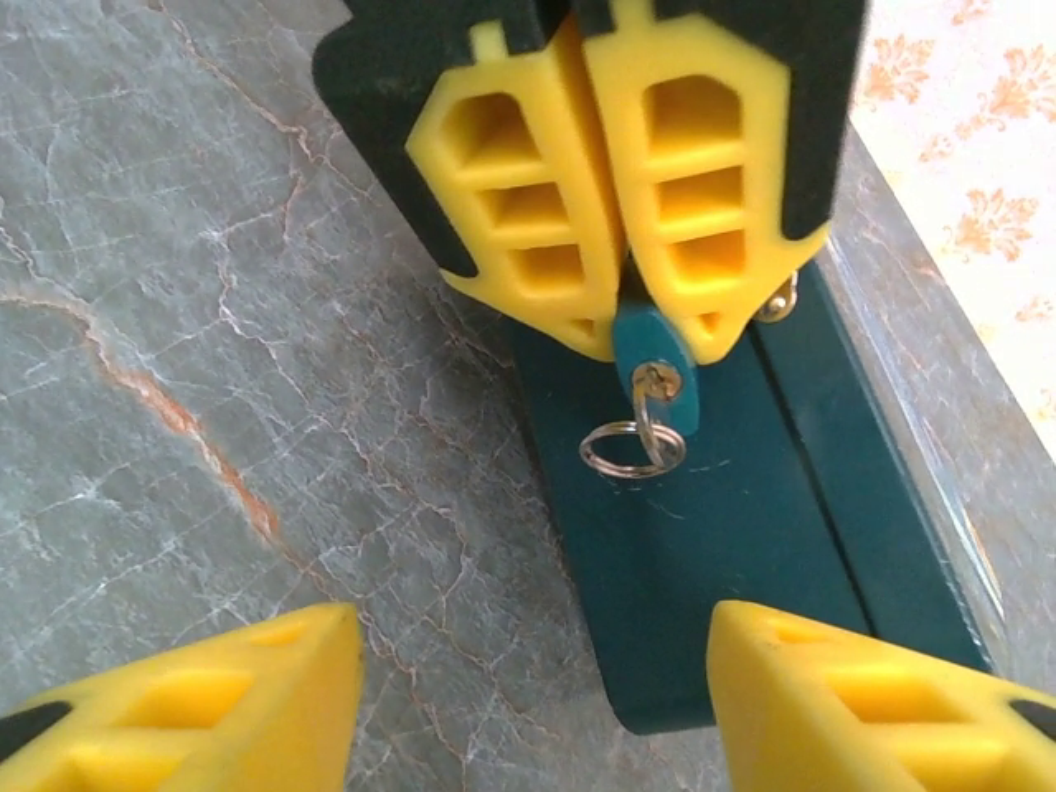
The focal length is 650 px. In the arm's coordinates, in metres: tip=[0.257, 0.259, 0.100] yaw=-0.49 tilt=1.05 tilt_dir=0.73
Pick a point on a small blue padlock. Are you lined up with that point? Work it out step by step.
Small blue padlock: pixel (655, 353)
Spot straight below the gripper: (355, 677)
Gap right in the image ≈ 0.010 m
Gap up in the image ≈ 0.041 m
Image right, in the arm's axes = (cos(yaw), sin(yaw)) = (cos(-0.49), sin(-0.49)) = (0.882, -0.471)
Image up, in the arm's axes = (-sin(yaw), cos(yaw)) = (0.471, 0.882)
Move = gap right × image right + gap up × image up = 0.010 × (0.882, -0.471) + 0.041 × (0.471, 0.882) = (0.028, 0.031) m
Target = tip + move = (0.257, 0.259) + (0.028, 0.031) = (0.285, 0.290) m
Distance to move = √(0.028² + 0.031²) = 0.042 m
Lined up (within 0.02 m)? 0.042 ≥ 0.02, so no
